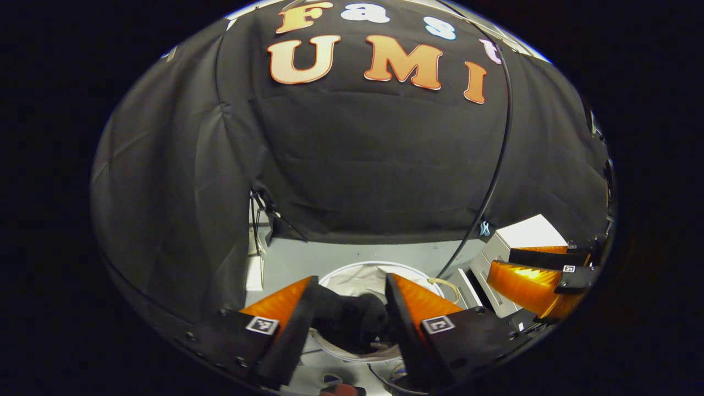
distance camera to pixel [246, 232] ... 31 in
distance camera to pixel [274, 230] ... 39 in
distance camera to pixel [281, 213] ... 38 in
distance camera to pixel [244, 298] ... 26 in
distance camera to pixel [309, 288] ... 5 in
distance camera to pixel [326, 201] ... 36 in
